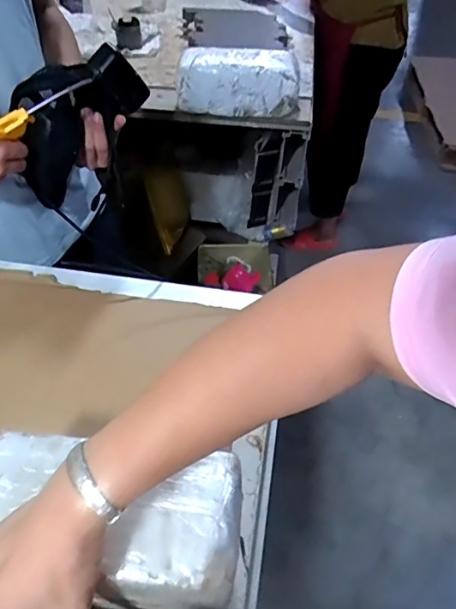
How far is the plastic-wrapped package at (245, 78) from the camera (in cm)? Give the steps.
Opposite edges: (177, 81), (299, 84)
Actual size ≈ 25.1 cm
Size in pixels = √((299 - 177)² + (84 - 81)²) = 122 px
Focal length ≈ 490 px
Distance = focal length × actual size / size in pixels = 490 × 25.1 / 122 = 100.8 cm
